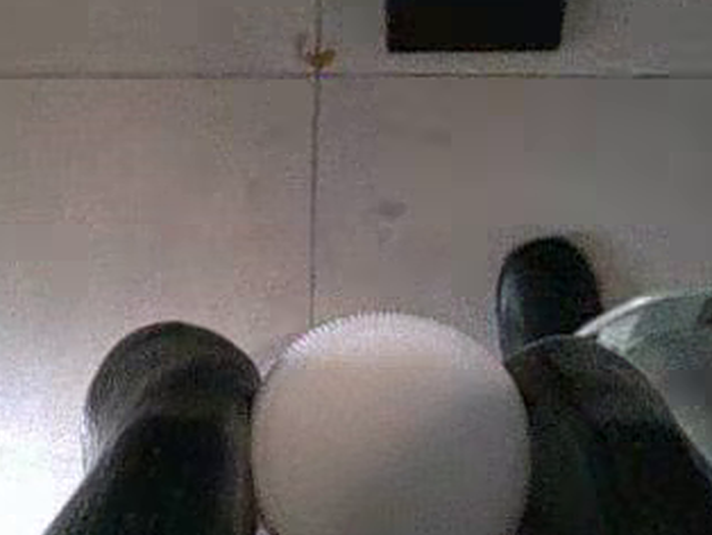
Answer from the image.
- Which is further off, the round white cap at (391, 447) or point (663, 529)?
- The round white cap at (391, 447)
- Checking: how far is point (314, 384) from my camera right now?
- 90 mm
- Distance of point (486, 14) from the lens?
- 588 mm
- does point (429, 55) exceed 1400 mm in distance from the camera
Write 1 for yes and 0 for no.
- 0
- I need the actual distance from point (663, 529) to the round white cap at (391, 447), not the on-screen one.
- 28 mm
